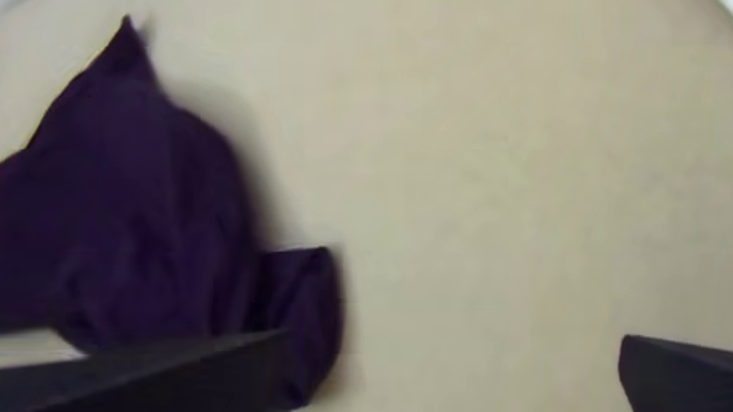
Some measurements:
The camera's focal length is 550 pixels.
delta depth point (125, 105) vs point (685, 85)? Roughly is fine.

approximately 16 cm

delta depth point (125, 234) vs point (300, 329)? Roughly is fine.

approximately 9 cm

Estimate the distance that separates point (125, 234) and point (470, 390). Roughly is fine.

approximately 30 cm

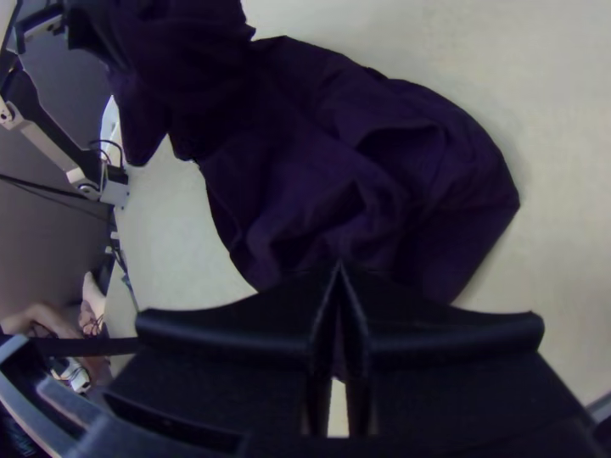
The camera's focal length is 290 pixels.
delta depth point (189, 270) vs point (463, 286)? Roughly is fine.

approximately 20 cm

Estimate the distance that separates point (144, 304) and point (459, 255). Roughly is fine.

approximately 49 cm

